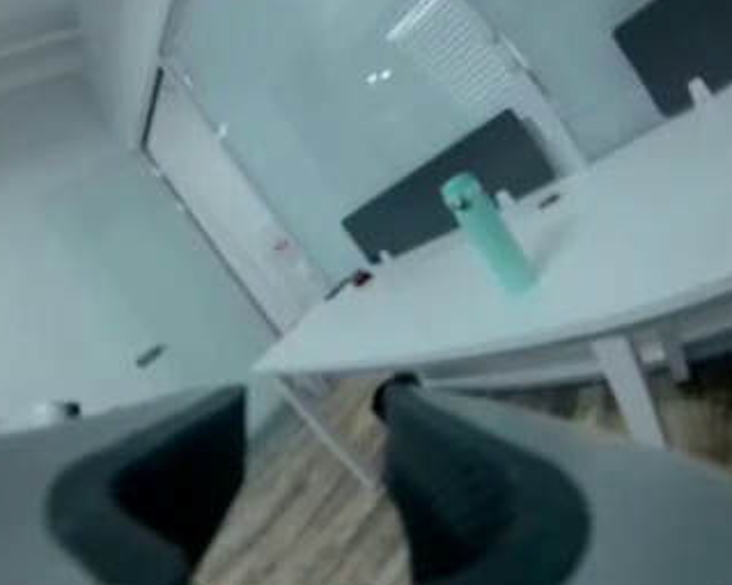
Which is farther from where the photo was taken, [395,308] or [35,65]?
[35,65]

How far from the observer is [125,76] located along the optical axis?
169.5cm

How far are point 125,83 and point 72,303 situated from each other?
1.582 meters

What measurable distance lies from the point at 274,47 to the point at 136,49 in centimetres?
122.9

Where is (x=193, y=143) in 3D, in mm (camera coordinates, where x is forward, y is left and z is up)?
(1851, 1077, 922)

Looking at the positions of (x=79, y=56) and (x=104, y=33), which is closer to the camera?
(x=104, y=33)

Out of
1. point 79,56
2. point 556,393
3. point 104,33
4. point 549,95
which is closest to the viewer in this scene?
point 549,95

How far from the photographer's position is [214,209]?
218.4 cm

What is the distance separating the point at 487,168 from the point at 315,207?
0.798m

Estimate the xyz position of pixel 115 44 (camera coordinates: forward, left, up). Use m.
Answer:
(1.546, 1.657, 1.623)

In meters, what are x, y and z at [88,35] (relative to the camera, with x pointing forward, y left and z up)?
(1.645, 2.112, 1.920)

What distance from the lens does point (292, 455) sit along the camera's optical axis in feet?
6.938

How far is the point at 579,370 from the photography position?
1.280 meters

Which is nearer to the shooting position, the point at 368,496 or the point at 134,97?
the point at 368,496

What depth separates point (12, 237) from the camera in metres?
1.578

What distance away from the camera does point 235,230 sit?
7.230ft

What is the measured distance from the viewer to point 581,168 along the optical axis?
0.833 m

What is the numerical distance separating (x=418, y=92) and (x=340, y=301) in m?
0.813

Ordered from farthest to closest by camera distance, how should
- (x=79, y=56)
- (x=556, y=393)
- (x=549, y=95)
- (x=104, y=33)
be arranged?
(x=79, y=56)
(x=104, y=33)
(x=556, y=393)
(x=549, y=95)

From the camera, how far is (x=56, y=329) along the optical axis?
66.45 inches

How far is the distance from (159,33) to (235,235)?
136.9cm

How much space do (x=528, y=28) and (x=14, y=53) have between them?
3.450 m

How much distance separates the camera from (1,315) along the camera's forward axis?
4.864 feet
